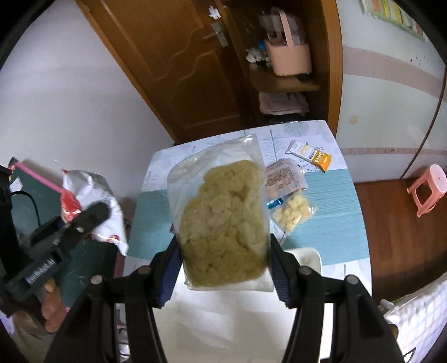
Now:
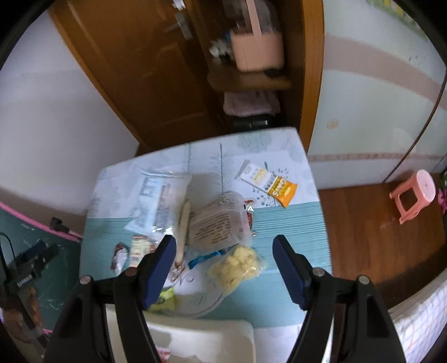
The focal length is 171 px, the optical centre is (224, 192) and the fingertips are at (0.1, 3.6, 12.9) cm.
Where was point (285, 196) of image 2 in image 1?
[324, 163]
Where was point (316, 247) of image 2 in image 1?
[351, 202]
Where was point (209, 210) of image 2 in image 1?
[272, 168]
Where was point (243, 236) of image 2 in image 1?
[300, 185]
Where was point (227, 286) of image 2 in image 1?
[289, 225]
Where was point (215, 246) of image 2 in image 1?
[278, 193]
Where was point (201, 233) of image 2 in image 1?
[269, 182]
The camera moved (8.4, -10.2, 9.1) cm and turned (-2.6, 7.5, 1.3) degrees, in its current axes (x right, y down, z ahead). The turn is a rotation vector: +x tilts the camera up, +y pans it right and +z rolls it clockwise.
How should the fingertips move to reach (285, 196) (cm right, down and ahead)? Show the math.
Same point in image 1: (324, 163)
Lens distortion: too large to triangulate
Depth ≈ 30.2 cm
Right of the camera ≈ 11.5 cm
Down from the camera ≈ 0.9 cm
Offset = (right, down, depth) - fingertips = (11.5, 0.9, 30.2) - (0.1, 3.6, 12.9) = (11.4, -2.7, 17.3) cm
Between the fingers? no
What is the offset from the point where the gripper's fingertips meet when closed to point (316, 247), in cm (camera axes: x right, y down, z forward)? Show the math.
Same point in image 1: (351, 202)
Lens distortion: too large to triangulate
Depth ≈ 26.2 cm
Right of the camera ≈ 16.6 cm
Down from the camera ≈ 9.9 cm
Offset = (right, down, depth) - fingertips = (16.6, 9.9, 26.2) - (0.1, 3.6, 12.9) = (16.5, 6.3, 13.3) cm
Between the fingers? no
